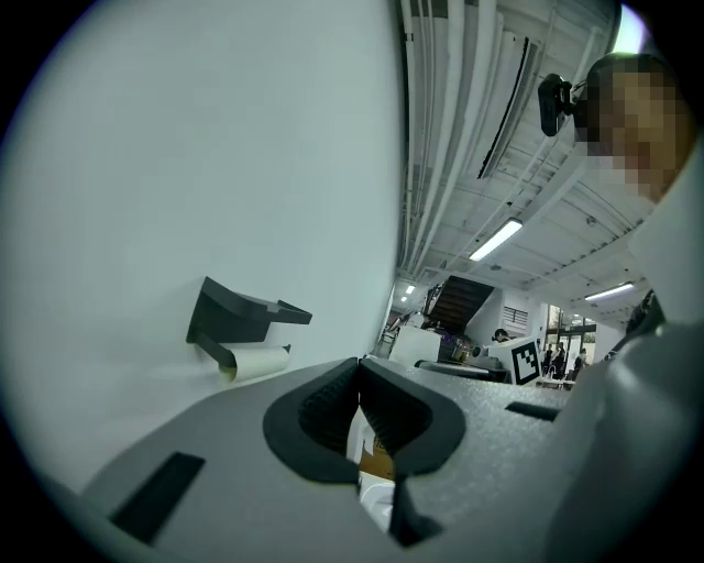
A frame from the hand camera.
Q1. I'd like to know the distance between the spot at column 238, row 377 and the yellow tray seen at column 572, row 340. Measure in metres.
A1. not visible

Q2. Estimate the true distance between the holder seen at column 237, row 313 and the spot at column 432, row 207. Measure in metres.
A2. 2.293

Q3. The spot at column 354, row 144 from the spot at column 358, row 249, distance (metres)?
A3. 0.449

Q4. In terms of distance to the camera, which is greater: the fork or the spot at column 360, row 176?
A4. fork not visible

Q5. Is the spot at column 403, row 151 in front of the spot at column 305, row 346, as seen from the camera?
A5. no

